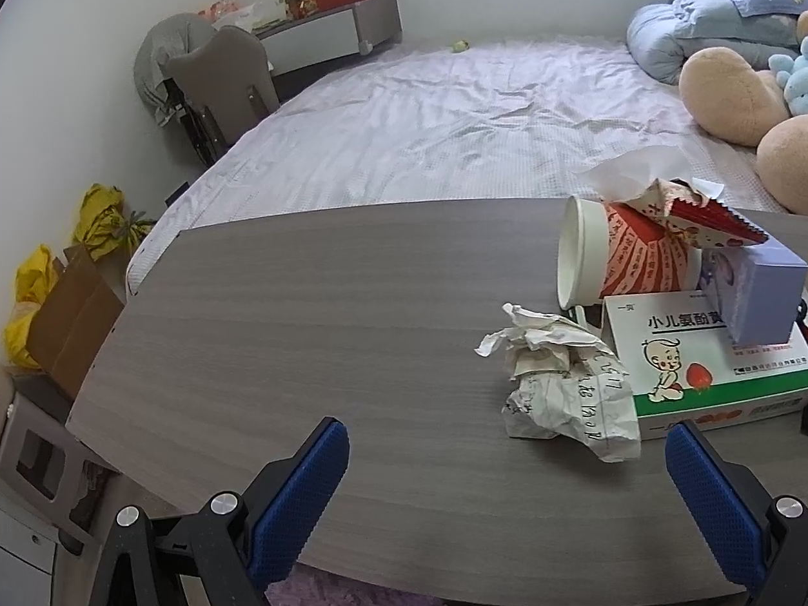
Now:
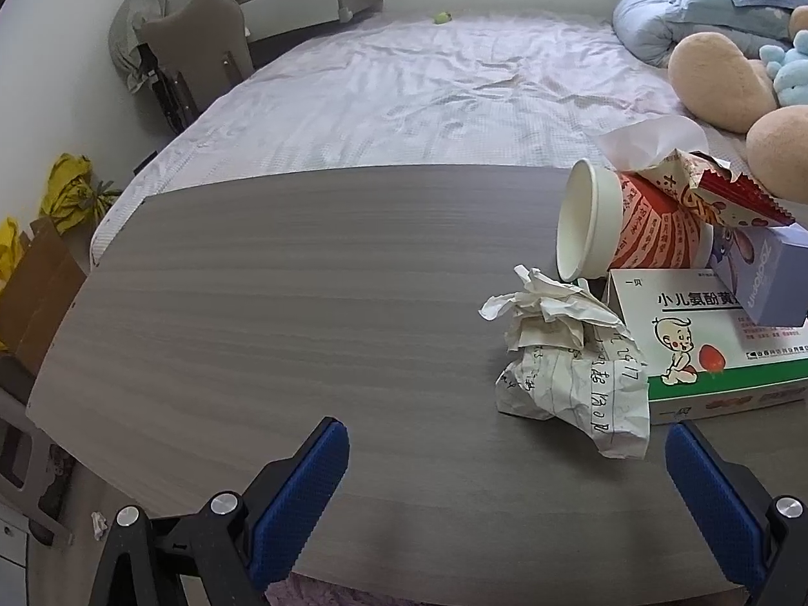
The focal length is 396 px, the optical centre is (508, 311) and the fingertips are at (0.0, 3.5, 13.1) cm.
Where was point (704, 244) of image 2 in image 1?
[692, 267]
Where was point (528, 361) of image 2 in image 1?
[524, 387]
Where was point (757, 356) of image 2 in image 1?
[745, 372]
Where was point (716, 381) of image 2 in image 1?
[702, 397]
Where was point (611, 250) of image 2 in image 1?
[600, 279]
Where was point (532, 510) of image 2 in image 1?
[538, 515]
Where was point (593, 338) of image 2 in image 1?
[579, 358]
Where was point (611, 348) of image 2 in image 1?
[595, 364]
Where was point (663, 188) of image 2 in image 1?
[649, 216]
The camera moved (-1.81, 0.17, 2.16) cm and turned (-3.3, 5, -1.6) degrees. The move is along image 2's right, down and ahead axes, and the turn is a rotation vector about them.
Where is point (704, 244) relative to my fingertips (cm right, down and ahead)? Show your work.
Same point in image 1: (692, 267)
Lens distortion: large, but it has little effect on this depth
With the camera's turn undone = (692, 267) rotated by (3.3, -5, 1.6) degrees = (654, 250)
Parallax in x = 654 − 704 = -50 px
Pixels from centre = 654 − 508 = 146 px
Depth = (focal length × move right − pixels from centre × move ahead) / parallax = (396 × (-1.81) − 146 × 2.16) / (-50) = (-716.76 − 315.36) / (-50) = -1032.12 / (-50) = 20.6 cm
Right of the camera ≈ 11.3 cm
Down from the camera ≈ -3.9 cm
From the fingertips = (right, down, depth) − fingertips = (11.3, -3.9, 20.6) − (0.0, 3.5, 13.1) = (11.3, -7.4, 7.5) cm
Would the fingertips close on that exact spot? no
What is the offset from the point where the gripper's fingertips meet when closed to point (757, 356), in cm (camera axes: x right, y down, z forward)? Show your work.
Same point in image 1: (745, 372)
Lens distortion: too large to triangulate
Depth ≈ 17.2 cm
Right of the camera ≈ 12.7 cm
Down from the camera ≈ 2.3 cm
From the fingertips = (right, down, depth) − fingertips = (12.7, 2.3, 17.2) − (0.0, 3.5, 13.1) = (12.7, -1.2, 4.1) cm
Would the fingertips close on that exact spot? no
